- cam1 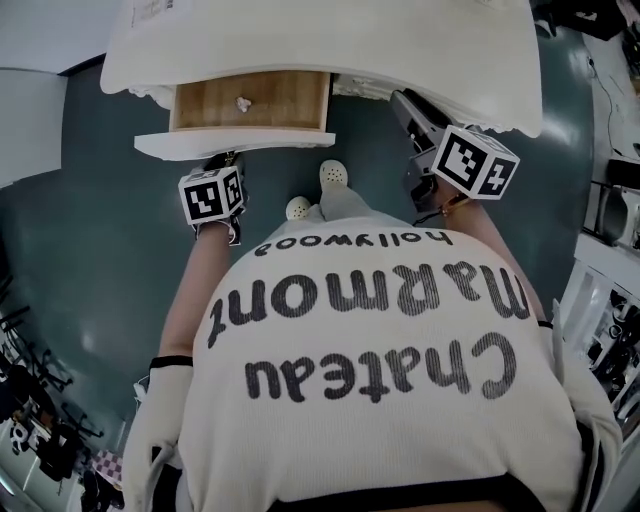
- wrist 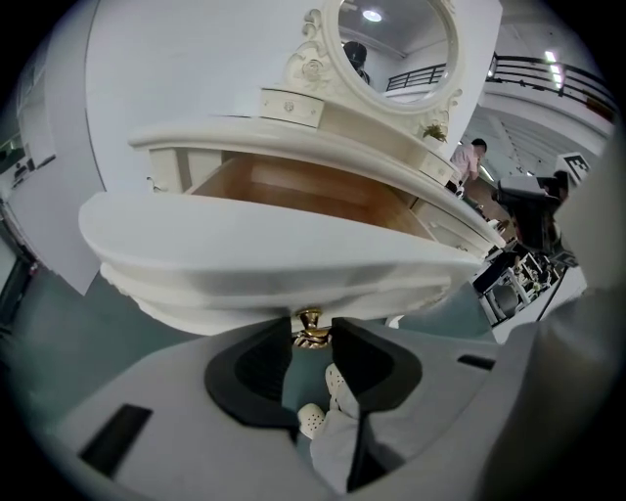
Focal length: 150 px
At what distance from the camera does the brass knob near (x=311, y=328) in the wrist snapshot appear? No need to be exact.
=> about 9 cm
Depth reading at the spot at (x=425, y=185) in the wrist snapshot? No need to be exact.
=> about 19 cm
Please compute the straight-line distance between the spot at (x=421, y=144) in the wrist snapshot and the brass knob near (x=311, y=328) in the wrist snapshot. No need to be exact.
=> about 59 cm
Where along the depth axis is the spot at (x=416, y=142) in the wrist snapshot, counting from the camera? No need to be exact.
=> about 37 cm
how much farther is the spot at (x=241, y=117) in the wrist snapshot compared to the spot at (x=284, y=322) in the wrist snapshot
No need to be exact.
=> about 11 cm
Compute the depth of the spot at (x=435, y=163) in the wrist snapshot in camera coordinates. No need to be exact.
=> about 40 cm
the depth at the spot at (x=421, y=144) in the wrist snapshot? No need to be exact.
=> about 36 cm
